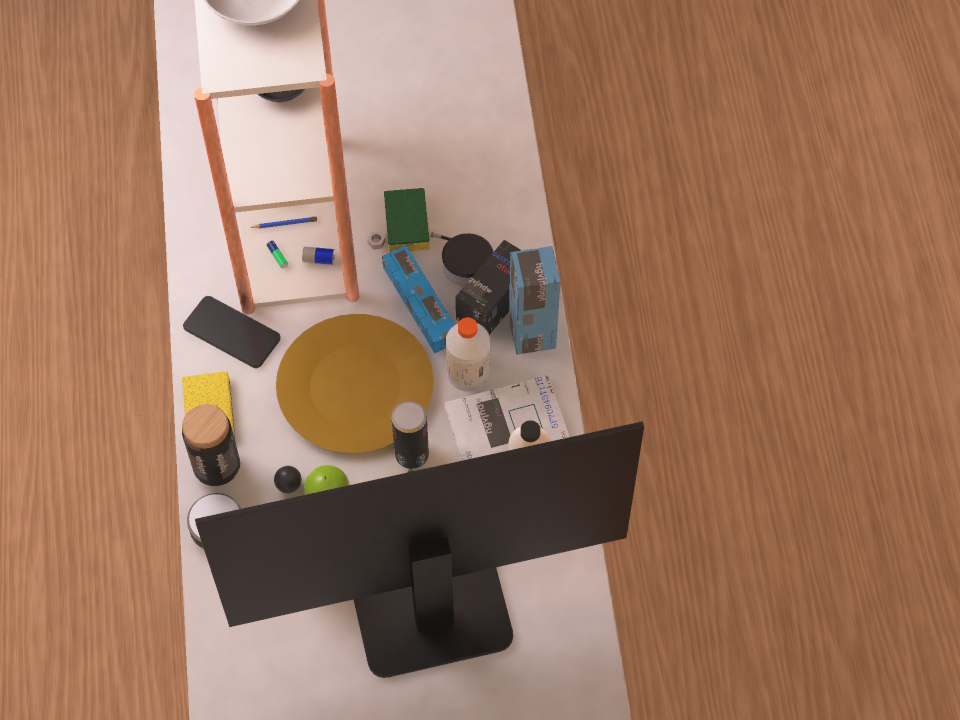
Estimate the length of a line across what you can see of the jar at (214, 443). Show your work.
True size ≈ 7.3 cm
Edges: (187, 452), (234, 438)
Size in pixels = √((234 - 187)² + (452 - 438)²) = 49 px
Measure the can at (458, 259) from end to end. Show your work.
True size ≈ 8.7 cm
Edges: (446, 275), (479, 236)
Size in pixels = √((479 - 446)² + (275 - 236)²) = 51 px
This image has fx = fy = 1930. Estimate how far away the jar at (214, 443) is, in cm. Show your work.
Distance = focal length · true size / size in pixels = 1930 · 7.3 / 49 = 287.5 cm
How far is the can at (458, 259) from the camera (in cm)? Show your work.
Distance = focal length · true size / size in pixels = 1930 · 8.7 / 51 = 329.2 cm
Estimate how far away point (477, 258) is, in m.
3.141
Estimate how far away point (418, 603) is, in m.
2.757
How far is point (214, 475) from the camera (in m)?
2.945
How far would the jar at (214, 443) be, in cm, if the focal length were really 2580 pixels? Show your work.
Distance = focal length · true size / size in pixels = 2580 · 7.3 / 49 = 384.4 cm
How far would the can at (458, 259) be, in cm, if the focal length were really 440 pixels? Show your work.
Distance = focal length · true size / size in pixels = 440 · 8.7 / 51 = 75.1 cm
